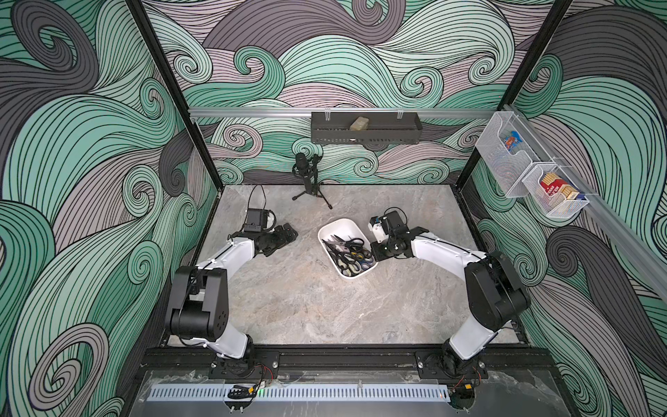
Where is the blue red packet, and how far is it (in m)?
(513, 138), 0.848 m
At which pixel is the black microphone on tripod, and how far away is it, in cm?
(306, 166), 98.2 cm
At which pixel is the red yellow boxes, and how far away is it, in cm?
(552, 183), 67.4 cm
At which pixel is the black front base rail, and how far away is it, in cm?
(348, 360), 77.2 cm
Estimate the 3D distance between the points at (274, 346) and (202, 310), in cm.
42.8
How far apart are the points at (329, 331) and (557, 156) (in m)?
0.858
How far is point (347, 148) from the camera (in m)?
1.128
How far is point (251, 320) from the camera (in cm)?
83.7
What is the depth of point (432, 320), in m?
0.839
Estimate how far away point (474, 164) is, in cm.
115.5
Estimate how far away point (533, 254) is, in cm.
84.0
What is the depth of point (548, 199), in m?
0.676
